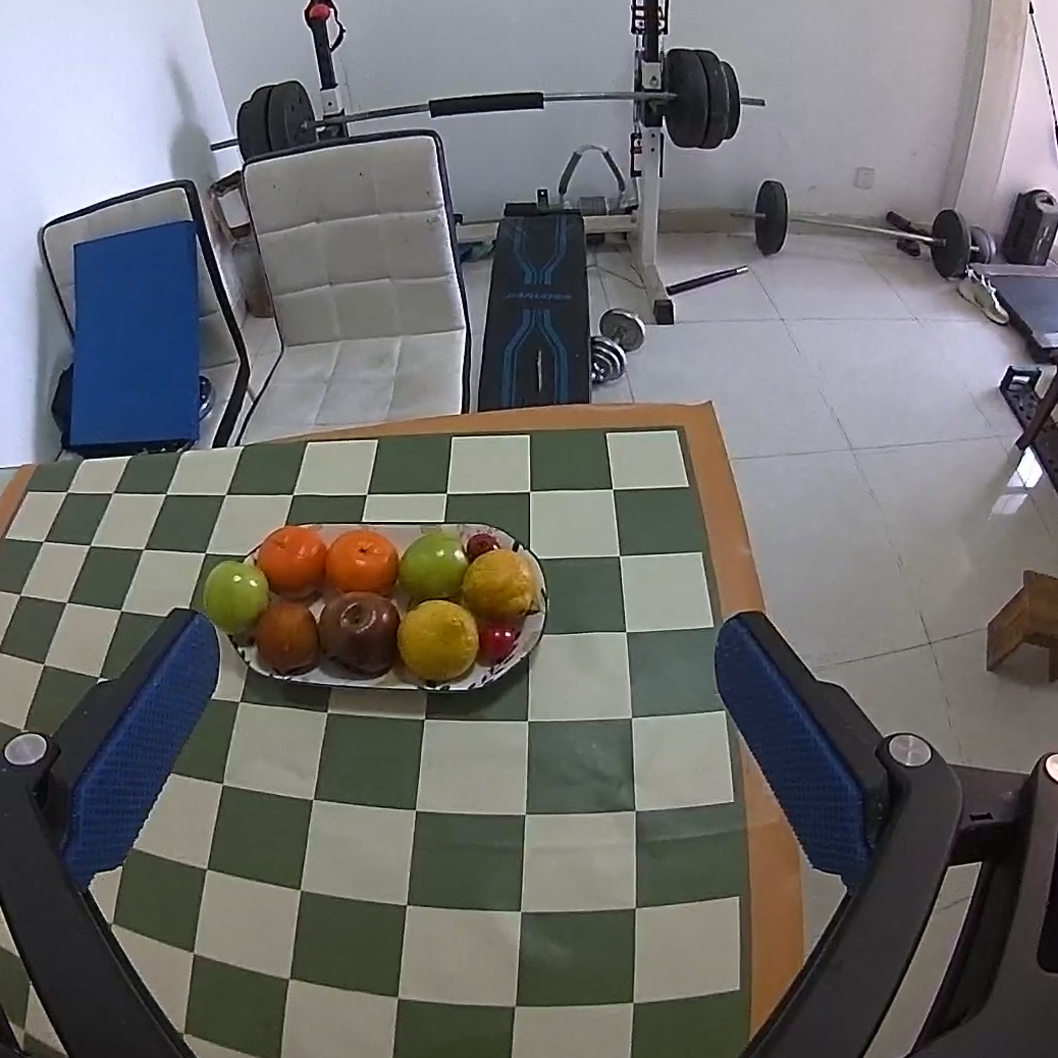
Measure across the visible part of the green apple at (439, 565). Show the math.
Actual size ≈ 5.6 cm
Edge pixels: (400, 569), (468, 563)
Size in pixels = √((468 − 400)² + (569 − 563)²) = 68 px
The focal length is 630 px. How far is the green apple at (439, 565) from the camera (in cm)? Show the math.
Distance from the camera = focal length × actual size ÷ size in pixels = 630 × 5.6 ÷ 68 = 51.9 cm
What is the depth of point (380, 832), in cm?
39.7
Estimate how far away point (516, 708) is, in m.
0.46
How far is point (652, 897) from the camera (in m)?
0.34
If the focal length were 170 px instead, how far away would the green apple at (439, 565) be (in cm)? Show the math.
Distance from the camera = focal length × actual size ÷ size in pixels = 170 × 5.6 ÷ 68 = 14.0 cm
